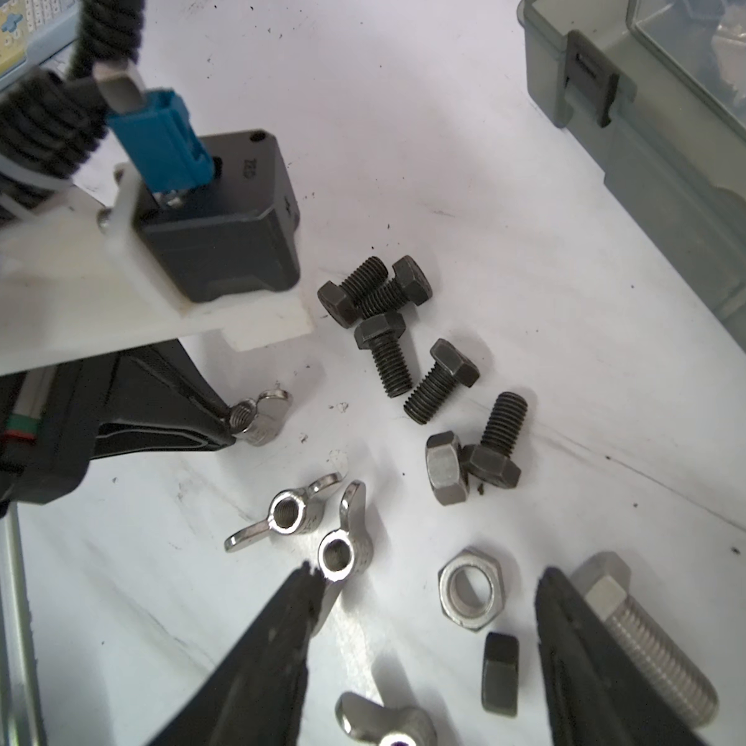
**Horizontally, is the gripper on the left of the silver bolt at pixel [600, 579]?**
Yes.

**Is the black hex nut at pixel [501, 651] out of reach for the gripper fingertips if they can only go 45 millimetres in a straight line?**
Yes.

